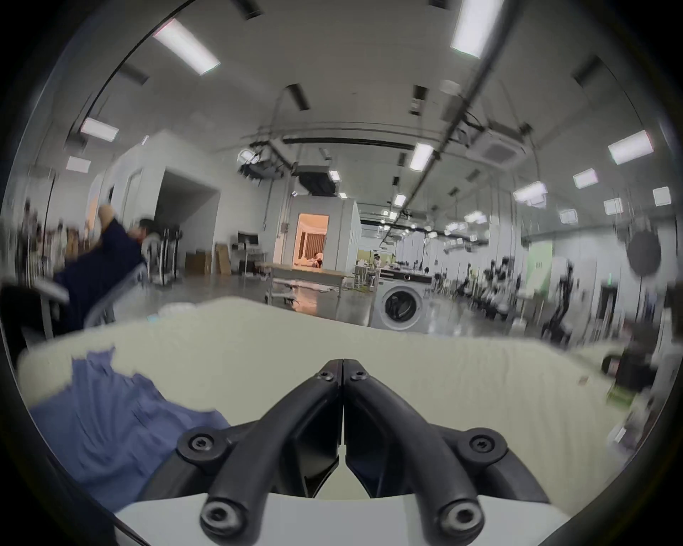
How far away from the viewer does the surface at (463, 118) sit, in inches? ~92 in
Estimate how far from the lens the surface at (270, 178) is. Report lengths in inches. ~246 in
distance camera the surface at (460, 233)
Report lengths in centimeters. ~779 cm
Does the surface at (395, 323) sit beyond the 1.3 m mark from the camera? yes
